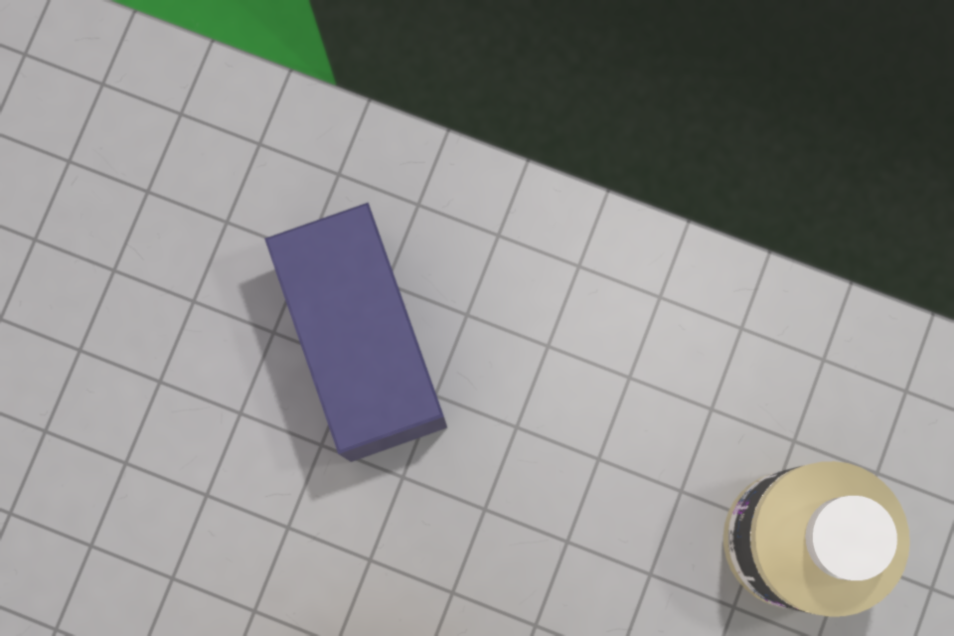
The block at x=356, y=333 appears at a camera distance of 63.9 centimeters.
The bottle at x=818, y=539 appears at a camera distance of 57.1 centimeters.
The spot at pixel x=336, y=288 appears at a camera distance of 64.2 centimeters.
